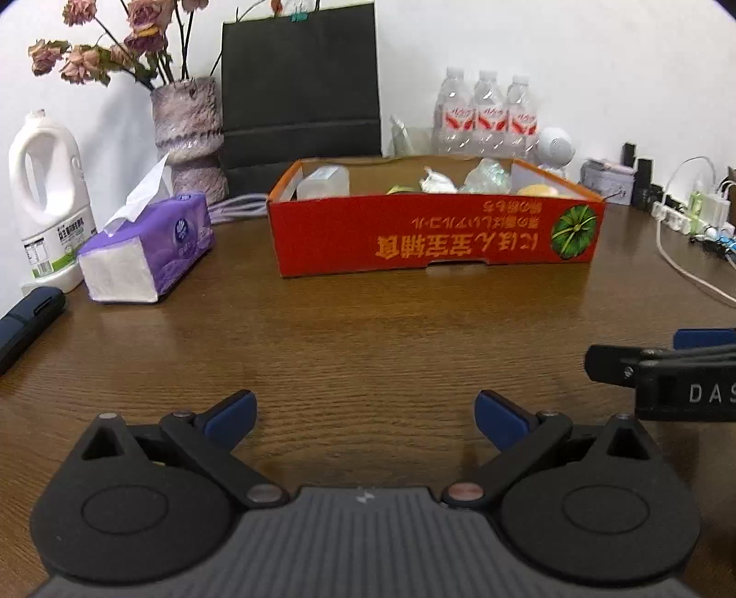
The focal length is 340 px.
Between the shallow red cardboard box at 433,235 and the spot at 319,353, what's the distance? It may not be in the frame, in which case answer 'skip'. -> 5.7 inches
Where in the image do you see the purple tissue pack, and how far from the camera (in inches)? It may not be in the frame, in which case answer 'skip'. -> 147,249, 9.9 inches
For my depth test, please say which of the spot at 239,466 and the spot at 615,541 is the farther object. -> The spot at 239,466
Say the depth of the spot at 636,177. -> 20.5 inches
